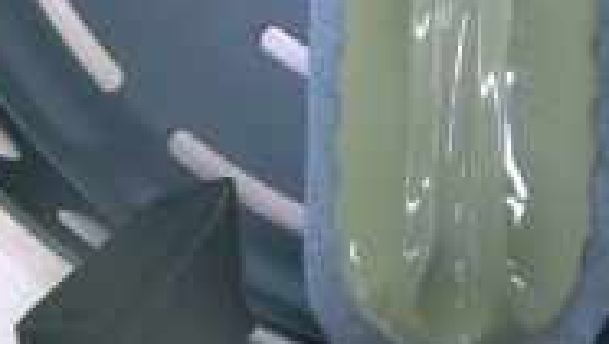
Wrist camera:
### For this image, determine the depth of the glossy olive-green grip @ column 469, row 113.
15.2 cm

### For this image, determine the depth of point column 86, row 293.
7.5 cm

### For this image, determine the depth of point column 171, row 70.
21.9 cm

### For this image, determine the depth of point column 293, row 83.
21.0 cm

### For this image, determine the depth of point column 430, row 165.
15.4 cm

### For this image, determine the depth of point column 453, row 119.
15.3 cm

